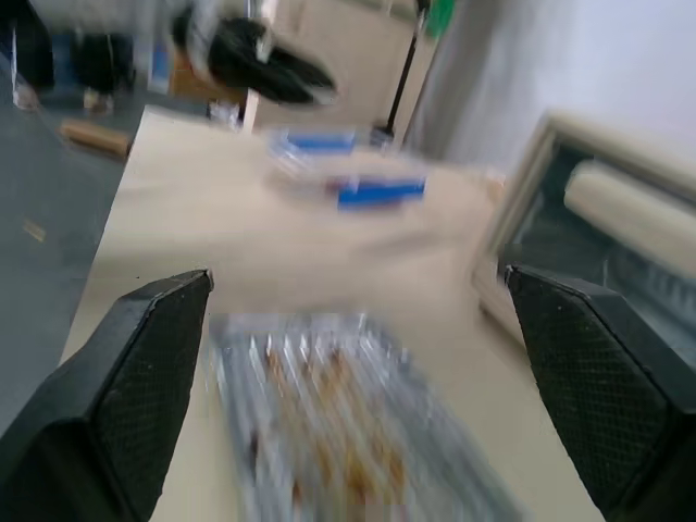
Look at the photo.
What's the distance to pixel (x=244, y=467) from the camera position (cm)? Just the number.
23.4
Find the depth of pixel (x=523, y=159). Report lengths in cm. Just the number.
37.0
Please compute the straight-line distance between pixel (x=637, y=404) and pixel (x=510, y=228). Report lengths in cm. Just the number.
35.6
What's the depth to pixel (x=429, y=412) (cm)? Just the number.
29.6
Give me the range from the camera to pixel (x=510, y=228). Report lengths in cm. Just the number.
39.6
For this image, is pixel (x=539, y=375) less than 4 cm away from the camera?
nope
